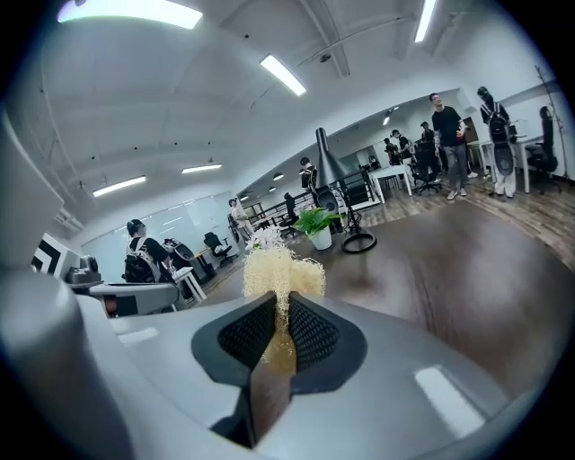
The camera depth at the point at column 305, row 313 is 8 centimetres.
The distance from the camera to the point at column 377, row 207 is 292 centimetres.
Between the point at column 207, row 119 and the point at column 324, row 182, the object deeper in the scene is the point at column 207, row 119.
The actual distance between the point at column 305, row 313 and the point at column 365, row 137 is close to 480 centimetres.
The distance from the camera to the point at column 365, row 137 exceeds that to the point at column 361, row 250 by 284 centimetres.
From the lens, the point at column 373, row 154 is about 346 centimetres away.
